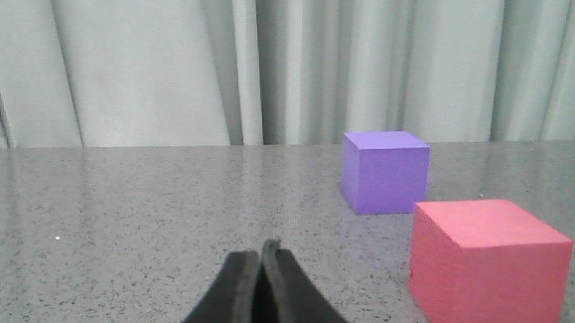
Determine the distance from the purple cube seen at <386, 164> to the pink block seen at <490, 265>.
0.182 meters

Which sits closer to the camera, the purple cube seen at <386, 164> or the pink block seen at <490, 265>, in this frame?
the pink block

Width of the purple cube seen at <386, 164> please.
0.078 meters

